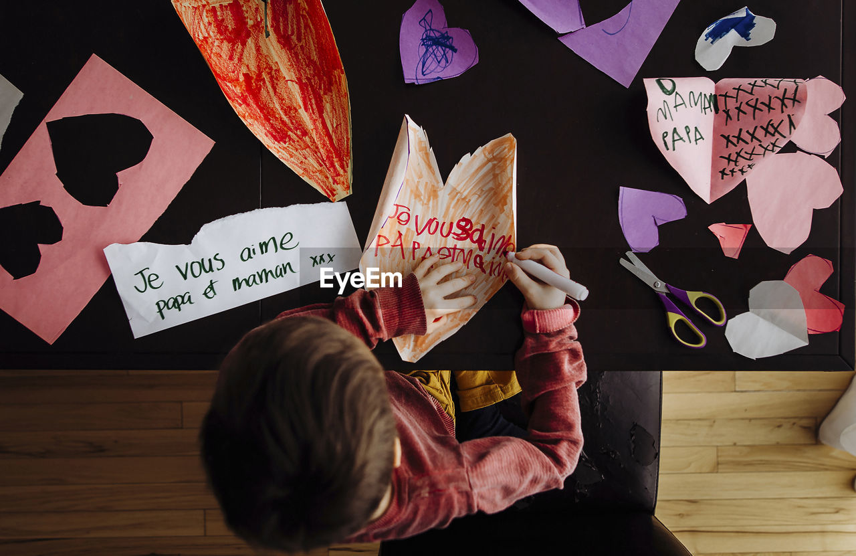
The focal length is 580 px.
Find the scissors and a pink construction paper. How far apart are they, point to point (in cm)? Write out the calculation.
Scissors: at (679, 295), depth ≈ 55.6 cm
Pink construction paper: at (721, 127), depth ≈ 54.3 cm
Gap across the image ≈ 16.0 cm
Depth gap = 55.6 - 54.3 = 1.3 cm
Distance = √(gap across the image² + depth gap²) = √(16.0² + 1.3²) = 16.1 cm
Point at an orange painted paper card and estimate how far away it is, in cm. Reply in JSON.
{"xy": [445, 222], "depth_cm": 55.0}
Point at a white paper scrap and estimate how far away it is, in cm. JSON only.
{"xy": [233, 263], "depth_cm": 55.0}
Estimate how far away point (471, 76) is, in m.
0.55
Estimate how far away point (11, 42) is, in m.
0.54
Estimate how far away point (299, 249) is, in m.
0.55
